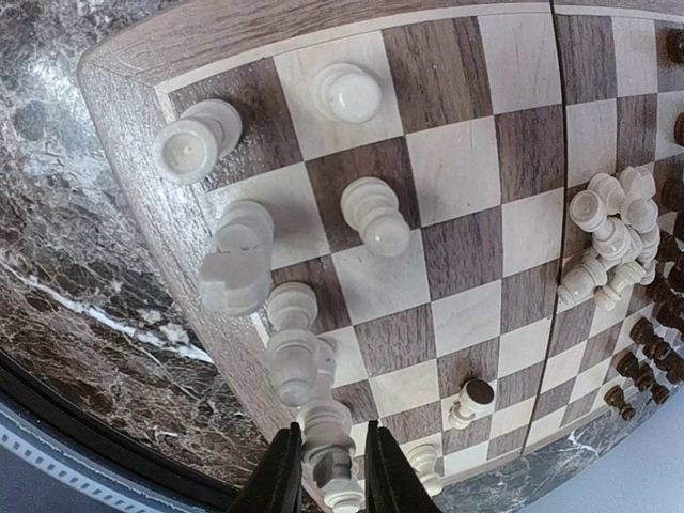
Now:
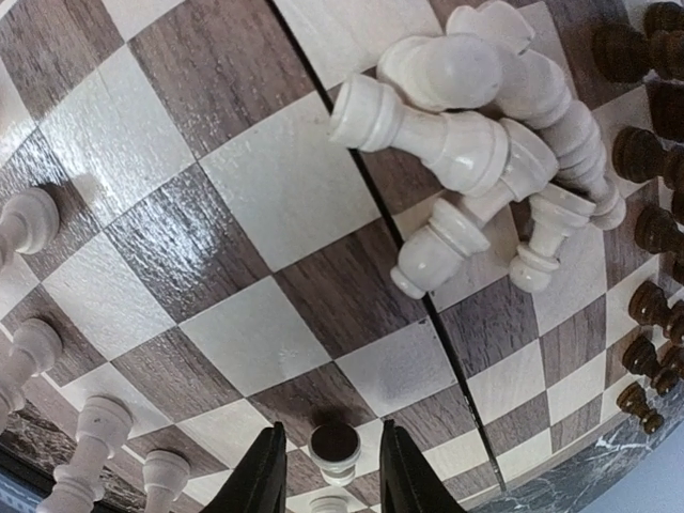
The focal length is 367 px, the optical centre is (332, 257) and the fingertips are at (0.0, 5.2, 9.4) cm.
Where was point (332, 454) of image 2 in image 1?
[480, 399]
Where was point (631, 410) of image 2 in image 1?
[613, 404]
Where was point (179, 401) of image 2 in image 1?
[387, 359]
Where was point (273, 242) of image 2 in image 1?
[512, 260]
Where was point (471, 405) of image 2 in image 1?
[541, 378]
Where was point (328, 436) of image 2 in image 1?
[476, 387]
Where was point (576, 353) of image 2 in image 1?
[599, 354]
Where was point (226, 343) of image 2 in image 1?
[452, 318]
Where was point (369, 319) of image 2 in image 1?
[528, 312]
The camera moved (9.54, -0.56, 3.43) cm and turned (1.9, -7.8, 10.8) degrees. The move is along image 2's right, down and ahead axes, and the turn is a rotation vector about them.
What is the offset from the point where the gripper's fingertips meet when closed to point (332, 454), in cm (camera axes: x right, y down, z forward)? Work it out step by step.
Match in image 1: (480, 399)
Lens distortion: too large to triangulate
Depth by eye ~ 9.7 cm
Right of the camera ~ 0.0 cm
Down from the camera ~ 5.8 cm
Offset = (right, down, depth) - fingertips = (0.0, 5.8, 9.7) - (0.0, 5.2, 9.4) = (0.0, 0.6, 0.3) cm
Between the fingers? yes
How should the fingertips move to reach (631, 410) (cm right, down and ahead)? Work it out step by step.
Match in image 1: (613, 404)
Lens distortion: too large to triangulate
Depth by eye ~ 12.2 cm
Right of the camera ~ 14.1 cm
Down from the camera ~ 7.2 cm
Offset = (right, down, depth) - fingertips = (14.1, 7.2, 12.2) - (0.0, 5.2, 9.4) = (14.1, 2.0, 2.8) cm
Between the fingers? no
